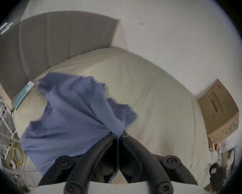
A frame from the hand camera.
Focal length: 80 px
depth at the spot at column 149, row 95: 413 millimetres
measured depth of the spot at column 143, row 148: 63 millimetres
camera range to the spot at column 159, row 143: 249 millimetres
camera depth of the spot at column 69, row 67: 374 millimetres
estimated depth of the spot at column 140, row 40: 738 millimetres
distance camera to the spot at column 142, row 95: 396 millimetres
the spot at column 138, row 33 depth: 693 millimetres
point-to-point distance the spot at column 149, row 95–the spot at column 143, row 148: 379 millimetres
